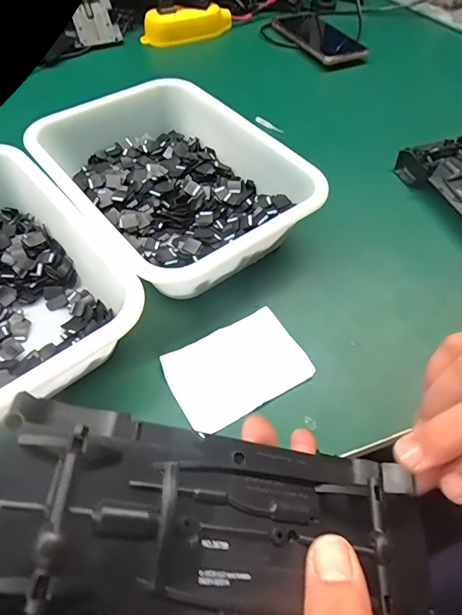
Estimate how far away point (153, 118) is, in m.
0.363
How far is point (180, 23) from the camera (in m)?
0.626
